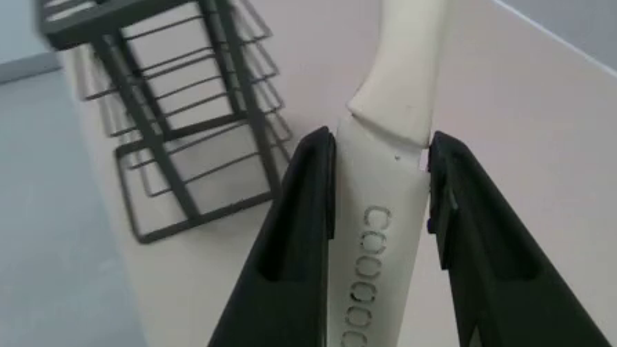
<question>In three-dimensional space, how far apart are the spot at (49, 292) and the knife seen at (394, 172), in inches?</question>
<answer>About 53.6 inches apart.</answer>
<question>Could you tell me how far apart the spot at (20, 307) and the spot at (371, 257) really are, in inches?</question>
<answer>~54.0 inches</answer>
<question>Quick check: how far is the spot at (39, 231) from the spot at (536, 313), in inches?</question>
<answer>Estimated: 60.1 inches.</answer>
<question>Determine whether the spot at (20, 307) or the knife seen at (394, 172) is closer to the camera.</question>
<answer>The knife seen at (394, 172) is in front.</answer>
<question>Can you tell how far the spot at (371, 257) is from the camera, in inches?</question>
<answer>About 4.8 inches from the camera.</answer>
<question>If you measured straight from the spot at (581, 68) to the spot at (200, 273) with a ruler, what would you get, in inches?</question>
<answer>Approximately 18.0 inches.</answer>
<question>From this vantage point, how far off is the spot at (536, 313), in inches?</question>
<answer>2.8 inches from the camera.</answer>
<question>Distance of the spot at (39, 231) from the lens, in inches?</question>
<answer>The camera is 53.7 inches from the spot at (39, 231).</answer>
